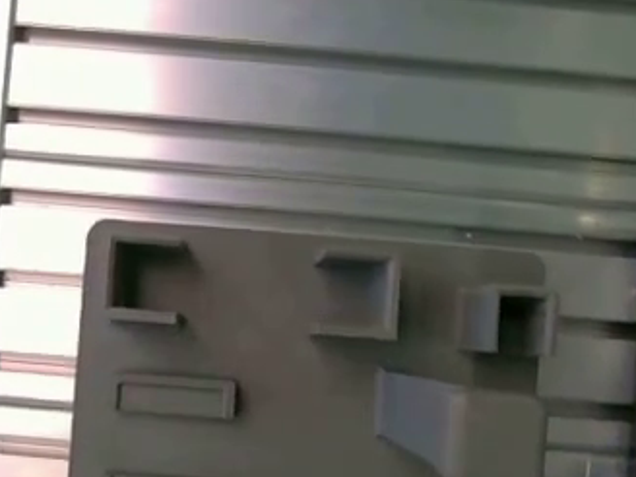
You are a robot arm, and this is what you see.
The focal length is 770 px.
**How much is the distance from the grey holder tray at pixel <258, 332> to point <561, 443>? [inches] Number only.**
6

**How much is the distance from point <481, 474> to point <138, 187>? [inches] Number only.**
9

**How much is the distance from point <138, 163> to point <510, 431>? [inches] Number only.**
9

